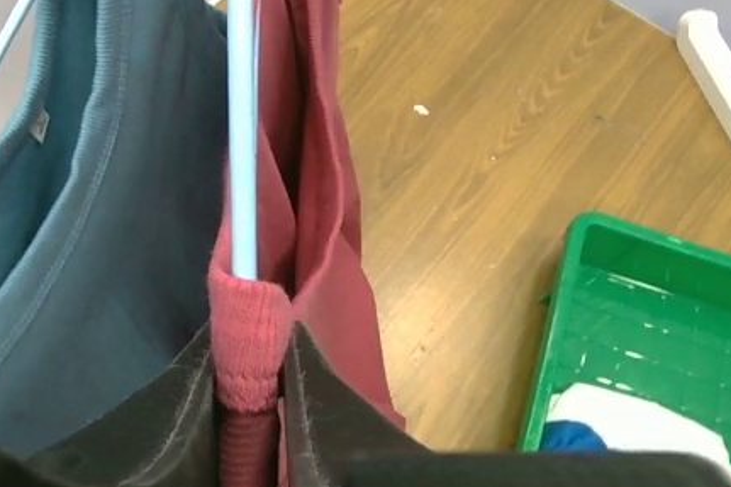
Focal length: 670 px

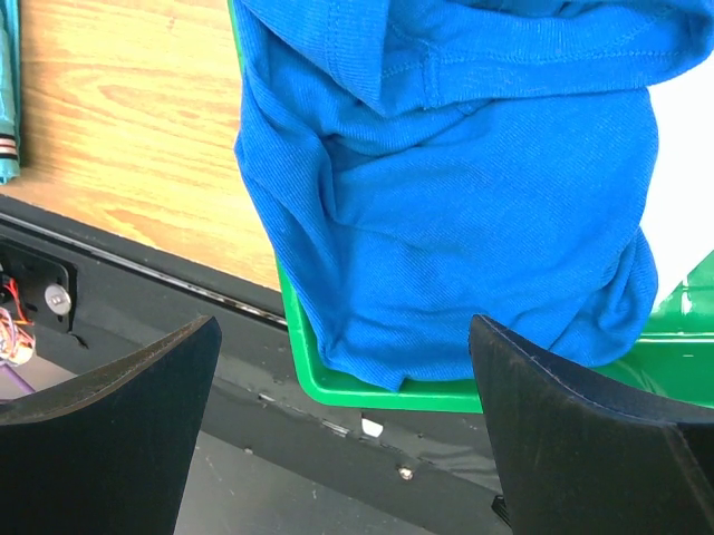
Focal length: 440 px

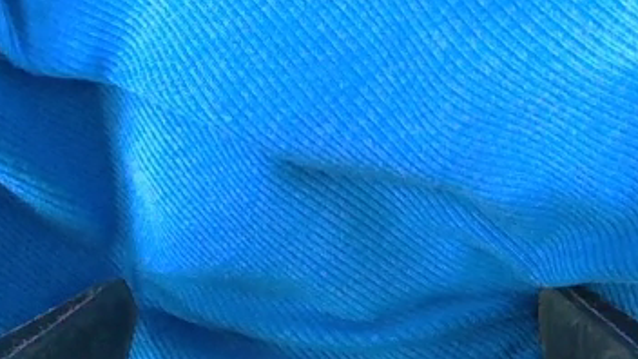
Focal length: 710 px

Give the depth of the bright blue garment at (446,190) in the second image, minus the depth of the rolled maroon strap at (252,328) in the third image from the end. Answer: 4.1 in.
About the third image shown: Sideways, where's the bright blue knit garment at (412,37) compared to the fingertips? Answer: 0.5 in right.
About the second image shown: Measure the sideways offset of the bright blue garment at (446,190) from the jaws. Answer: 2.0 in right.
